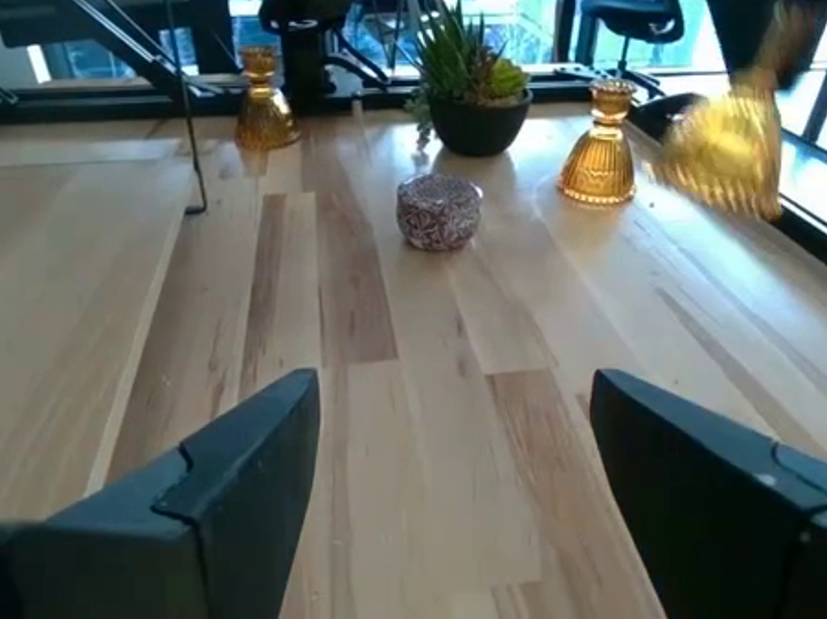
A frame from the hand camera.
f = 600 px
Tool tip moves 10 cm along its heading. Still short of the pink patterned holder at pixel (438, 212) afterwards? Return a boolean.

True

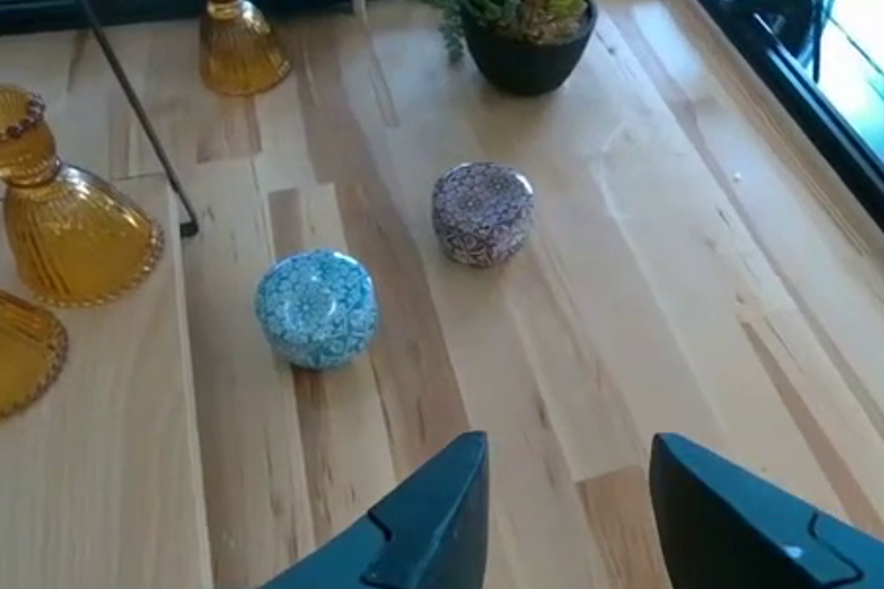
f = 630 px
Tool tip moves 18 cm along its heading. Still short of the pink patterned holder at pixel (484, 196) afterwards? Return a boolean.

True

